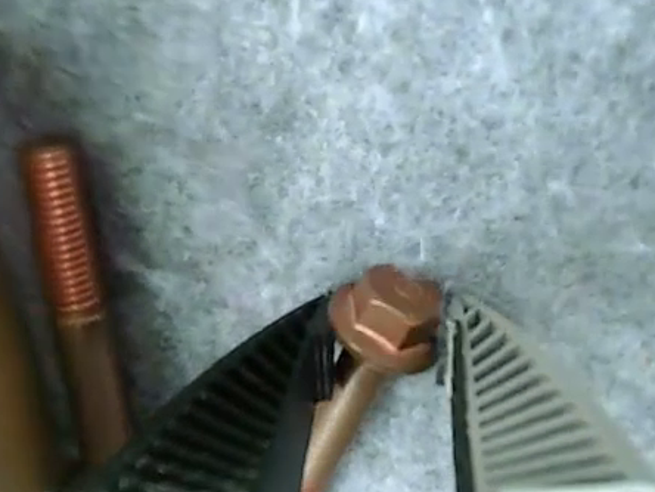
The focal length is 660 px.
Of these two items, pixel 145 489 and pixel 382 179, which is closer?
pixel 145 489

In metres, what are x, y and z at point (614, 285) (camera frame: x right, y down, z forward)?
(0.050, 0.007, 0.114)

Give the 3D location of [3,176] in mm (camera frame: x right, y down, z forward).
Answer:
(-52, -11, 113)

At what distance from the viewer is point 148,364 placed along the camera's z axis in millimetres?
129

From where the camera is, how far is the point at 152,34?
0.099 m

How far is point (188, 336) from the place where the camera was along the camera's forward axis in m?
0.125

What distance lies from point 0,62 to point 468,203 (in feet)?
0.247

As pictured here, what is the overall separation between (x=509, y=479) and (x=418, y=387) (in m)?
0.046

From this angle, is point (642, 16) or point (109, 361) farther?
point (109, 361)

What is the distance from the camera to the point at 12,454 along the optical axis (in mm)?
122

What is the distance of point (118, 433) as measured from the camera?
0.420 ft

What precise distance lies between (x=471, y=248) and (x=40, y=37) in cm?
7.5

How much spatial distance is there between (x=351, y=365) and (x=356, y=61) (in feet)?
0.170

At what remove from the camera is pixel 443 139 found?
4.08 inches

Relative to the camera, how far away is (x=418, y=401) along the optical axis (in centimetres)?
12.9

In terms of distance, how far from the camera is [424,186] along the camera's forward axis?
10.8 cm

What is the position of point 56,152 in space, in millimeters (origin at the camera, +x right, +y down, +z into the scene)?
(-41, -14, 105)

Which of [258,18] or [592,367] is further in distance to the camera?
[592,367]

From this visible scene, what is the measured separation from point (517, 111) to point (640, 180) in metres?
0.024

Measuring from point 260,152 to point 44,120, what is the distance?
0.034m

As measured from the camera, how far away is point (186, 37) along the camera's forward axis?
3.91 inches
